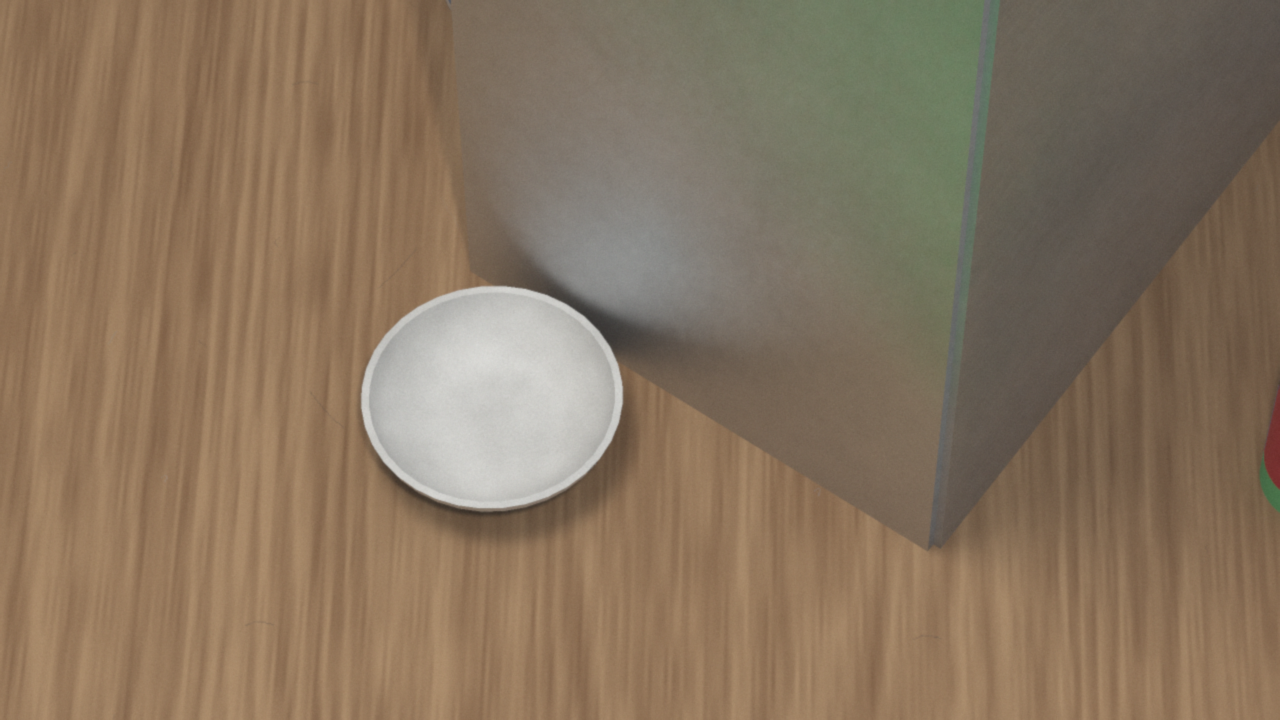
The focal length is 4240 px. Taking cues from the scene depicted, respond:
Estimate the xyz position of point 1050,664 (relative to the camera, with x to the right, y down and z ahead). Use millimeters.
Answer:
(160, 118, 1650)

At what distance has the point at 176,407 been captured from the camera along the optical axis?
171.5 cm

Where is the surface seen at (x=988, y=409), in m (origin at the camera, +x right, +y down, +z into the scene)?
(0.134, 0.019, 1.629)

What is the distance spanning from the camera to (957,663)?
165.0 cm

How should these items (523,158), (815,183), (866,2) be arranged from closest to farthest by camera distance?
(866,2) < (815,183) < (523,158)

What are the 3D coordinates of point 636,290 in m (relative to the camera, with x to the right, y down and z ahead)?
(-0.001, -0.027, 1.670)

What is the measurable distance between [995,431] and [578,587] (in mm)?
175

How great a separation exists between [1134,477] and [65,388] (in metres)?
0.433

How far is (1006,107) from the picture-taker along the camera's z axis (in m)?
1.443

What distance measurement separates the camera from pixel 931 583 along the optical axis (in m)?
1.669

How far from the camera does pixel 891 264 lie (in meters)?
1.532

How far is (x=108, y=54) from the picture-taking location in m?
1.810

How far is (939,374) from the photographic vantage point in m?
1.569

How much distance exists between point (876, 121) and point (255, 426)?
14.00 inches

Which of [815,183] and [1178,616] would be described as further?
[1178,616]

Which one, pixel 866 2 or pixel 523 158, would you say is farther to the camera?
pixel 523 158

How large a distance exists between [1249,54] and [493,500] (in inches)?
13.72

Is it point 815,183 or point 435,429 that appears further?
point 435,429

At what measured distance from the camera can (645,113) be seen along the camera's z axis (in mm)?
1564

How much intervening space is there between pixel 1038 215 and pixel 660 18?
0.159 m

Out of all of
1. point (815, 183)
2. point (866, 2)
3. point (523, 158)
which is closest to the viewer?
point (866, 2)

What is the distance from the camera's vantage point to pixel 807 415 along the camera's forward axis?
1657 millimetres

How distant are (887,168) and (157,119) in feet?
1.387
